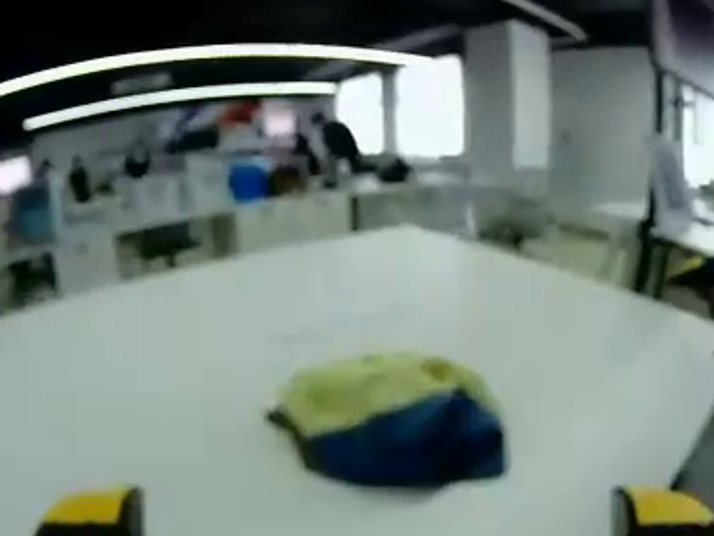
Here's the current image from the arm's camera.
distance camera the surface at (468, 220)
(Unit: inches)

I'd estimate 110.5 in.

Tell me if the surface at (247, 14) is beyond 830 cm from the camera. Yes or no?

No.

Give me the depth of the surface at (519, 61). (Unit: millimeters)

Maybe 4025 mm.

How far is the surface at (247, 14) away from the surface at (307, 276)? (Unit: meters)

It comes to 4.531 m.

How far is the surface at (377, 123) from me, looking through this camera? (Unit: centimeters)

Somewhere near 732.6 cm.

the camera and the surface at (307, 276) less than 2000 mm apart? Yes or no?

Yes.

